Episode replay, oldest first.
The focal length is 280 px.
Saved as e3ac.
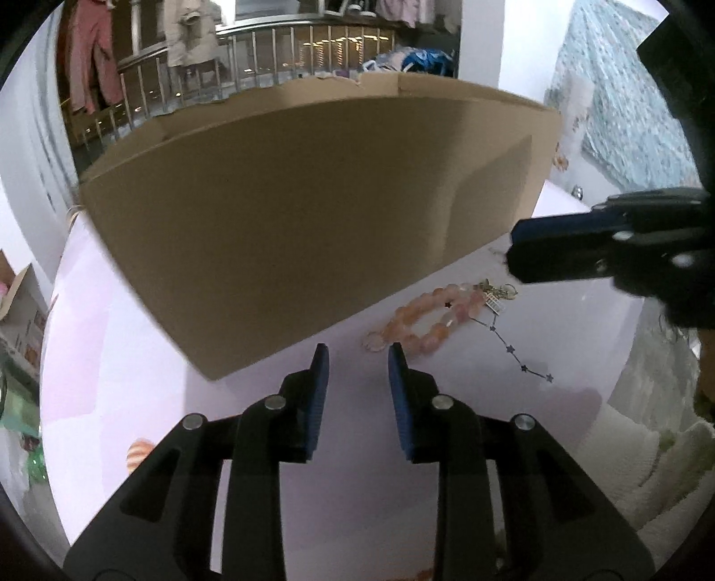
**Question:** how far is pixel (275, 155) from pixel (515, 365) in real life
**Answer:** About 149 mm

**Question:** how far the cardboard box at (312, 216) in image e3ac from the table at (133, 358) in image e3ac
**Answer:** About 151 mm

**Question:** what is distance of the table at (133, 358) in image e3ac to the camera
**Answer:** About 127 mm

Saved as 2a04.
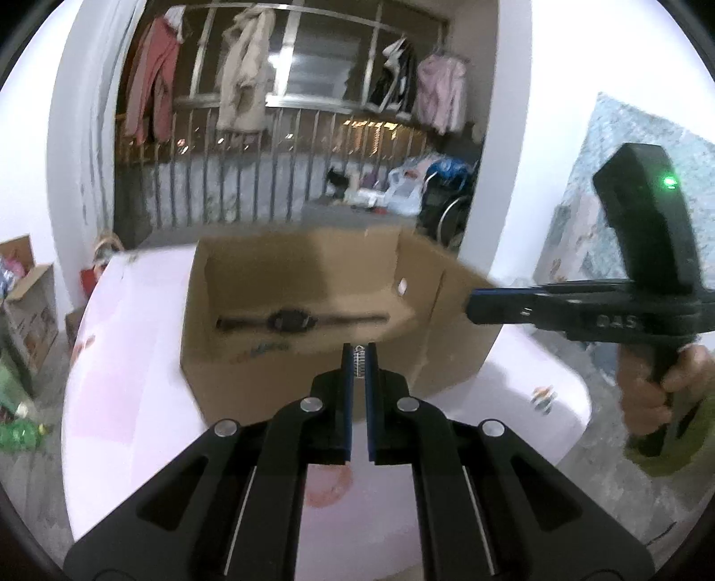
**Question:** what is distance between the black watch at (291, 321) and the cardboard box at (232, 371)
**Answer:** About 199 mm

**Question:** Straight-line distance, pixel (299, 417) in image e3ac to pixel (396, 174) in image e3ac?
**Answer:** About 92 mm

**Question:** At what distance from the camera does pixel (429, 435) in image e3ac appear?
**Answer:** About 64 mm

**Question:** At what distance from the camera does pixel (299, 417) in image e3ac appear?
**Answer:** About 73 mm

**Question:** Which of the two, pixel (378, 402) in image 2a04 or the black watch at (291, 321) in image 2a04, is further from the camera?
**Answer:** The black watch at (291, 321) in image 2a04

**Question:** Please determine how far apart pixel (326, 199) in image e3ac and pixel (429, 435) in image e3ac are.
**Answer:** About 79 mm

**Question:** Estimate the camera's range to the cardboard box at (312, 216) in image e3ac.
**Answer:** About 91 mm

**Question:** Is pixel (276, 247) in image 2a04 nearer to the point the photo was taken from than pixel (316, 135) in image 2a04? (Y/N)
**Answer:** Y

